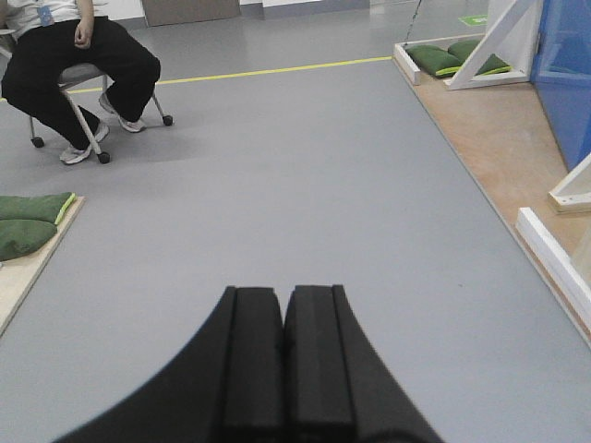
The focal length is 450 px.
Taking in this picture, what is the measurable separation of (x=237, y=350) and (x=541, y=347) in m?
1.22

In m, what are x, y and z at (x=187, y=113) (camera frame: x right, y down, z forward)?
(-0.543, -0.495, 2.592)

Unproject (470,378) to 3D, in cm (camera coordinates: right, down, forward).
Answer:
(42.6, 40.7, 106.1)

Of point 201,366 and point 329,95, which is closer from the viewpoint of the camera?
point 201,366

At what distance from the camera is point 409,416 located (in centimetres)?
9.3

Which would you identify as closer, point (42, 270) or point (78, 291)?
point (78, 291)

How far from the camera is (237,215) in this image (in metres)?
1.71

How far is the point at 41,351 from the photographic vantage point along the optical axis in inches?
50.24

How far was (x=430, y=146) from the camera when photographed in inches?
77.72

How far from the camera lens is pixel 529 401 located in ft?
3.29

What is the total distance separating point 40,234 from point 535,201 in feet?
5.65

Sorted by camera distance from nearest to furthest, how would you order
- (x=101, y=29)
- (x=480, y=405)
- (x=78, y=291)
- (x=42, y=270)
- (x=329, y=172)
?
1. (x=480, y=405)
2. (x=78, y=291)
3. (x=42, y=270)
4. (x=329, y=172)
5. (x=101, y=29)

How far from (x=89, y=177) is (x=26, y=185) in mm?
287

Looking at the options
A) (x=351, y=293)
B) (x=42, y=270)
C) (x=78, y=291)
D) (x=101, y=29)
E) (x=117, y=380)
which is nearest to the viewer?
(x=117, y=380)

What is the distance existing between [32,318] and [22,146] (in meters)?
1.42

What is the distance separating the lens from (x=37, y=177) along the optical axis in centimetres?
214.7

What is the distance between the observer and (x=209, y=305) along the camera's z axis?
134.4 cm

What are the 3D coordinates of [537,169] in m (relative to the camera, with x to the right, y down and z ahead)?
(0.938, -0.120, 1.713)

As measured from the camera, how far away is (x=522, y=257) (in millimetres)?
1363

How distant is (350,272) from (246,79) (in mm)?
1902

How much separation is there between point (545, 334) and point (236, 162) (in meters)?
1.34

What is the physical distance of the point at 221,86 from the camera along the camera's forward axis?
2.90 metres

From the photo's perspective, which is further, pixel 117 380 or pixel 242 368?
pixel 117 380
